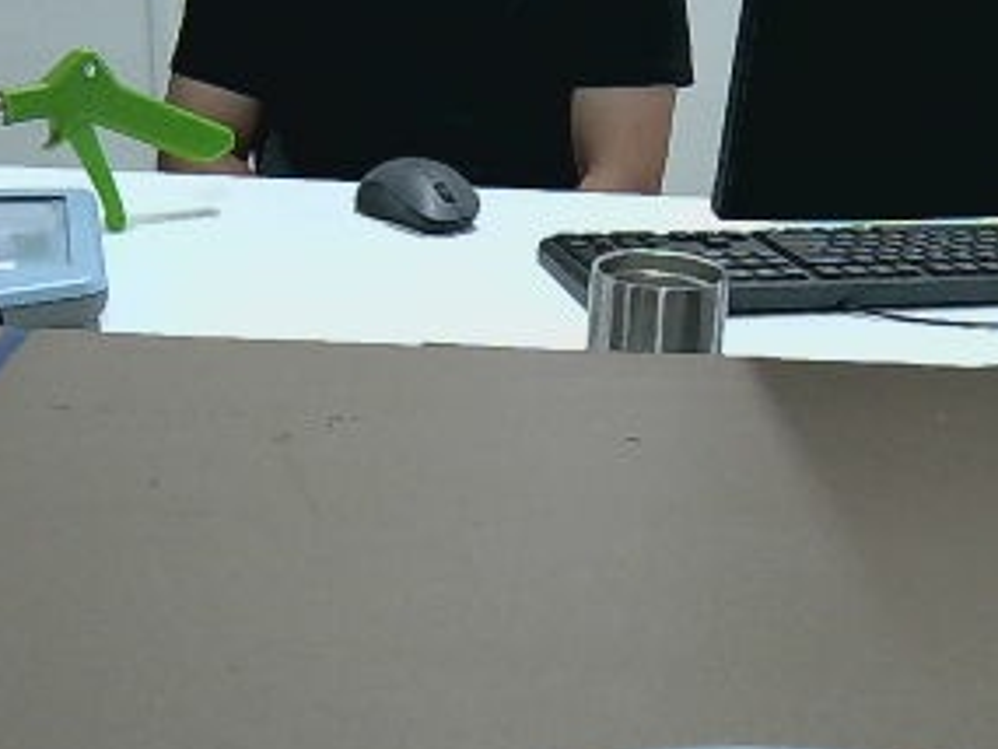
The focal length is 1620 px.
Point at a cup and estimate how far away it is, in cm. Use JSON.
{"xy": [649, 299], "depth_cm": 65.2}
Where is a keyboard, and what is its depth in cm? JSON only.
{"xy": [940, 264], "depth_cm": 109.9}
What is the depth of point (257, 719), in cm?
37.2
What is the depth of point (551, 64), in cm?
145.7
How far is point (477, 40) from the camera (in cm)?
145.6
